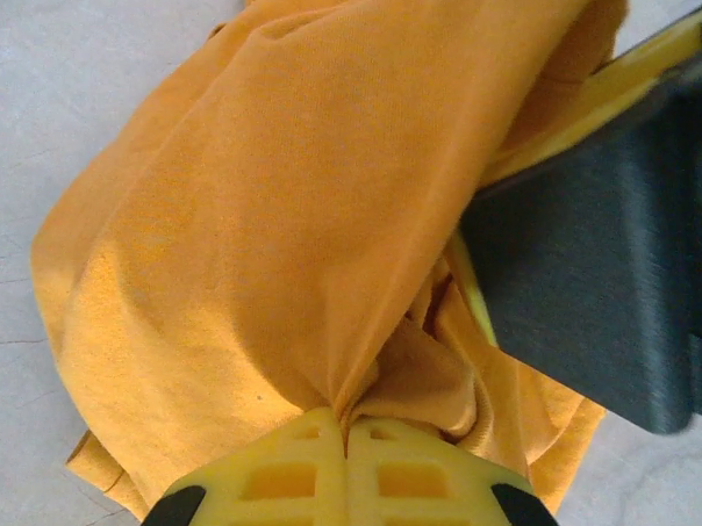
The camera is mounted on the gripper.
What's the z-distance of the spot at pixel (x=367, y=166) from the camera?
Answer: Looks like 8.9 centimetres.
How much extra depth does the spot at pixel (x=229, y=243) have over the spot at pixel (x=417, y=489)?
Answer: 2.6 centimetres, approximately.
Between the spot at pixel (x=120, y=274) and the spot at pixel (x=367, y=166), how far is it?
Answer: That's roughly 6.4 centimetres.
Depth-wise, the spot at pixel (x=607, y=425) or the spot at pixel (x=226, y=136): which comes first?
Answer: It's the spot at pixel (x=226, y=136).
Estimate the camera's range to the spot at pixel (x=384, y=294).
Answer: The camera is 8.2 centimetres from the spot at pixel (x=384, y=294).
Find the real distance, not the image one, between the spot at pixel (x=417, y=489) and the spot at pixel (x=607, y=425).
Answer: Just about 24.0 centimetres.
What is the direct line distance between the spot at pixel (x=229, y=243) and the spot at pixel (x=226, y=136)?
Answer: Approximately 2.5 centimetres.
